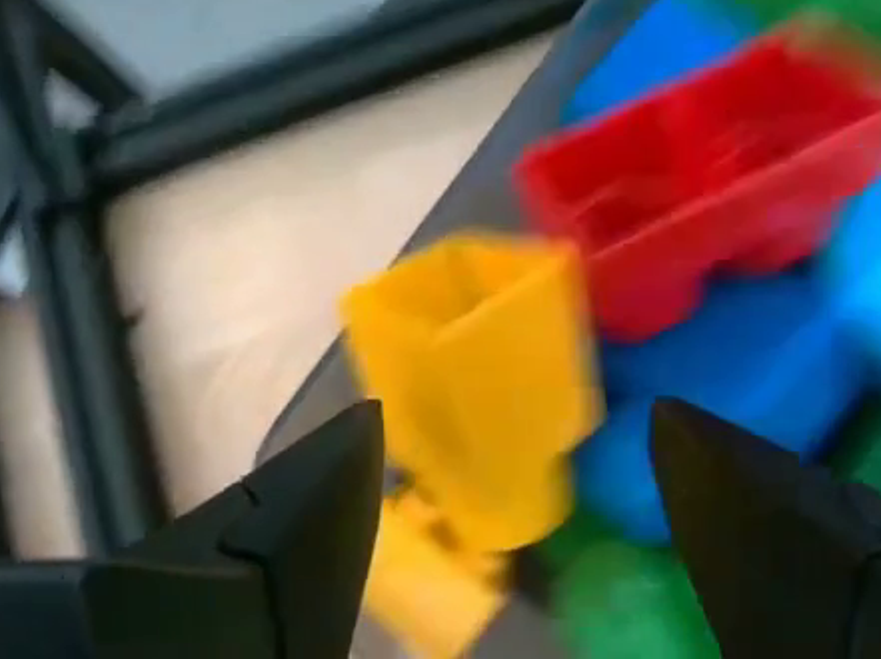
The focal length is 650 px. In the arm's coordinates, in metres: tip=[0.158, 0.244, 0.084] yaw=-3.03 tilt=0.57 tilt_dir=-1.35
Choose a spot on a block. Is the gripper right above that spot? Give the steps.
Block: at (468, 328)
Spot straight below the gripper: (512, 418)
Gap right in the picture ≈ -0.007 m
Gap up in the picture ≈ 0.014 m
Picture right, in the arm's axes = (cos(yaw), sin(yaw)) = (cos(-3.03), sin(-3.03)) = (-0.994, -0.111)
Picture up, in the arm's axes = (-sin(yaw), cos(yaw)) = (0.111, -0.994)
Move = gap right · picture right + gap up · picture up = -0.007 · (-0.994, -0.111) + 0.014 · (0.111, -0.994) = (0.009, -0.013) m
Goal = tip + move = (0.158, 0.244) + (0.009, -0.013) = (0.167, 0.231) m
Distance to move = √(0.009² + (-0.013)²) = 0.016 m
Lined up (within 0.02 m)? 0.016 < 0.02, so yes
